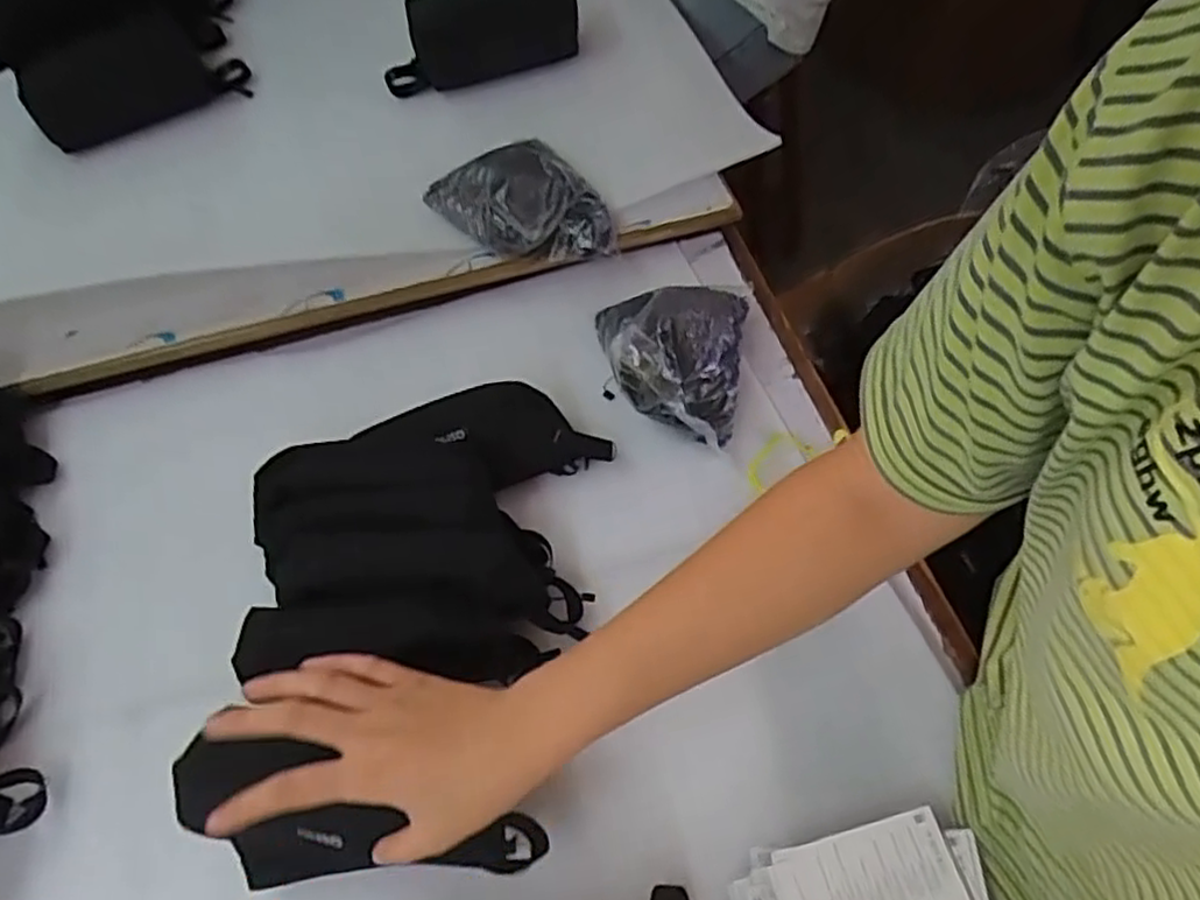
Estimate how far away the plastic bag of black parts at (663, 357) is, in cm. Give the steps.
Edges: (706, 285), (707, 444)
True size ≈ 13.8 cm
Size in the image = √((707 - 706)² + (444 - 285)²) = 159 px
Focal length ≈ 800 px
Distance from the camera = focal length × true size / size in the image = 800 × 13.8 / 159 = 69.4 cm
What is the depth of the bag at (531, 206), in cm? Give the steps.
Edges: (478, 155), (610, 254)
True size ≈ 16.0 cm
Size in the image = √((610 - 478)² + (254 - 155)²) = 165 px
Distance from the camera = focal length × true size / size in the image = 800 × 16.0 / 165 = 77.6 cm
